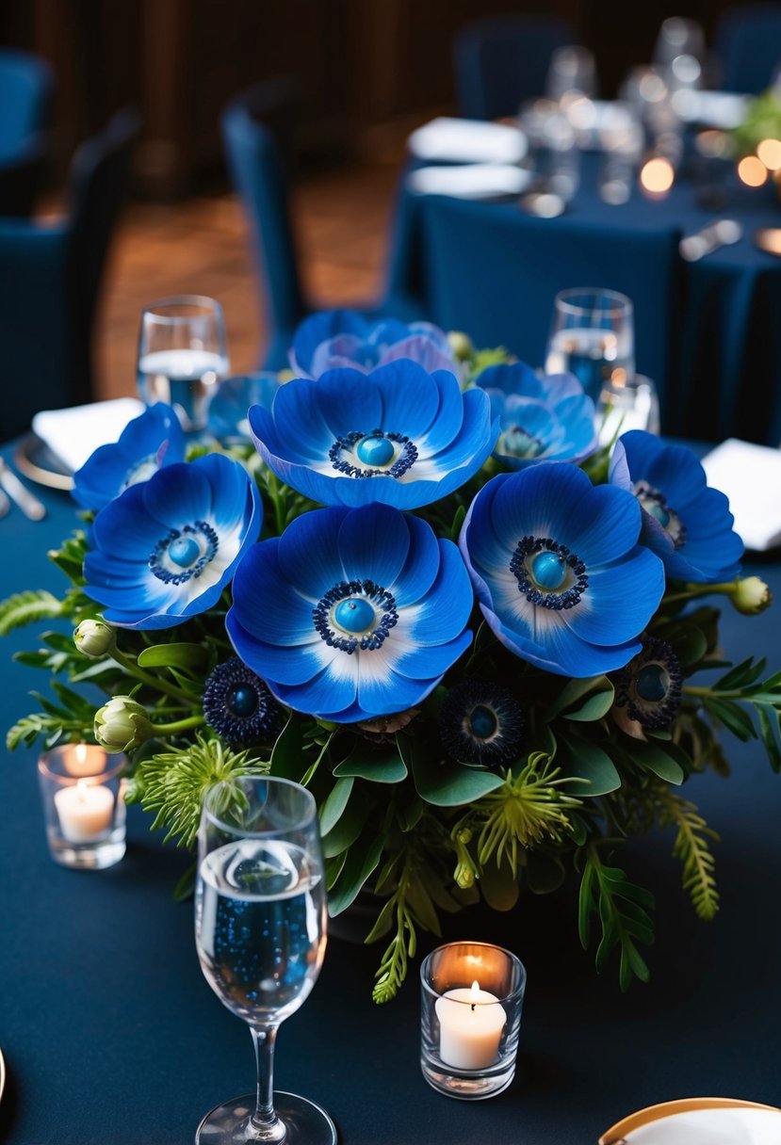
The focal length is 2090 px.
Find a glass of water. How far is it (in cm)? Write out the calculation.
Pixel: (182, 355)
Edges: (182, 426), (184, 295)
Size in the image = sqrt((184 - 182)**2 + (426 - 295)**2) = 131 px
True size ~ 8.9 cm
Distance from the camera = focal length * true size / size in the image = 2090 * 8.9 / 131 = 142.0 cm
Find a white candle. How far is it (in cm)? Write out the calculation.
Pixel: (469, 1027)
Edges: (471, 1069), (472, 982)
Size in the image = sqrt((472 - 471)**2 + (1069 - 982)**2) = 87 px
True size ~ 3.9 cm
Distance from the camera = focal length * true size / size in the image = 2090 * 3.9 / 87 = 93.7 cm
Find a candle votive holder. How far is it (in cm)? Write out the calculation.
Pixel: (469, 1018)
Edges: (466, 1099), (474, 943)
Size in the image = sqrt((474 - 466)**2 + (1099 - 943)**2) = 156 px
True size ~ 7.2 cm
Distance from the camera = focal length * true size / size in the image = 2090 * 7.2 / 156 = 96.5 cm
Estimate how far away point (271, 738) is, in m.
0.963
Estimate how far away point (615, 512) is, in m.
0.974
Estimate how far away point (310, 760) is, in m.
0.959
